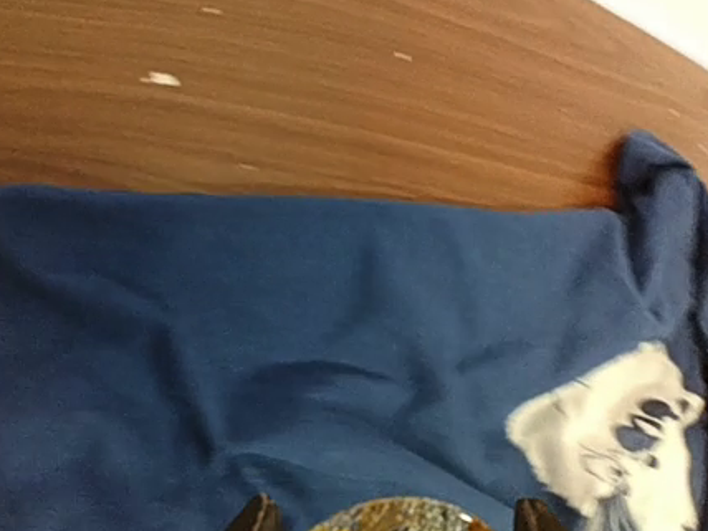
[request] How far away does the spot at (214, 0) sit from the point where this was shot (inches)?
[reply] 10 inches
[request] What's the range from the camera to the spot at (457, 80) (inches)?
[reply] 12 inches
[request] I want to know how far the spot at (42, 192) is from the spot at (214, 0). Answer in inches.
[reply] 5 inches
